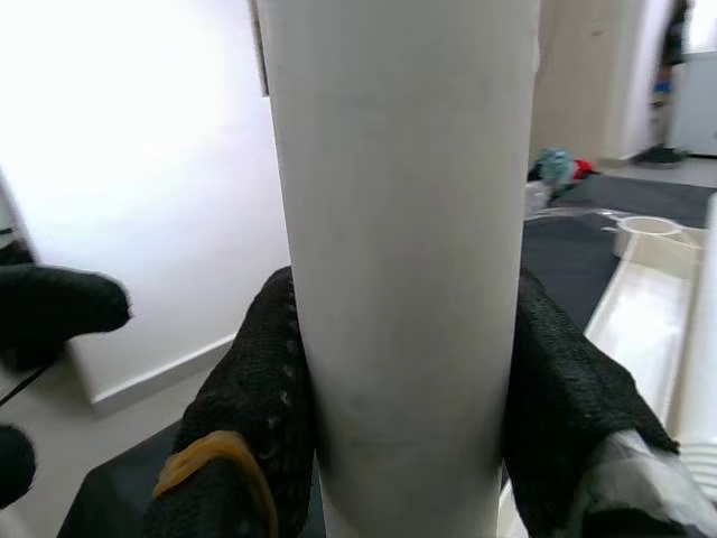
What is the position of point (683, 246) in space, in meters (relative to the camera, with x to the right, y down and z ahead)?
(0.296, -0.016, 0.414)

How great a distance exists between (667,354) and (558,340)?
0.31 metres

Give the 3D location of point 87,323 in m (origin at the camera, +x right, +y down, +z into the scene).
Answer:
(-0.101, 0.022, 0.164)

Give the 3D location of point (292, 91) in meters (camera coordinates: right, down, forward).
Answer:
(-0.009, -0.021, 0.056)

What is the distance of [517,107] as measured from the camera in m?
0.06

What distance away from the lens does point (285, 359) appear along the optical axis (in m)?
0.07

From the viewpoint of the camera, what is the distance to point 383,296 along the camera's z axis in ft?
0.18

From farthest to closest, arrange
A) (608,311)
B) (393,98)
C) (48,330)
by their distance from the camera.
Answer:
(608,311)
(48,330)
(393,98)

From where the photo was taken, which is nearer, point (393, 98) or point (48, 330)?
point (393, 98)

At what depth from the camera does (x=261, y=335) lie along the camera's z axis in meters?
0.07

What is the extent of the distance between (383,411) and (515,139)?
0.04 meters

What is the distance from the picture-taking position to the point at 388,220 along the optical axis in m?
0.05

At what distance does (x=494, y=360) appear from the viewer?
2.46 inches

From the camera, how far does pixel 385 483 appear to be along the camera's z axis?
2.66 inches

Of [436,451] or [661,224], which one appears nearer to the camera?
[436,451]

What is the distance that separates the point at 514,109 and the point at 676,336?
0.35 m

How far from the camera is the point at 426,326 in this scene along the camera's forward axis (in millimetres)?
57

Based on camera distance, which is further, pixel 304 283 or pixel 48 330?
pixel 48 330

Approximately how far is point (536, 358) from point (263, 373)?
0.04 meters

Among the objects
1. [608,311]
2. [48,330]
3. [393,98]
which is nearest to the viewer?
[393,98]

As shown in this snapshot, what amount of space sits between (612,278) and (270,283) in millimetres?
438

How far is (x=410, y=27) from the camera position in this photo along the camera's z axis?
0.05 metres
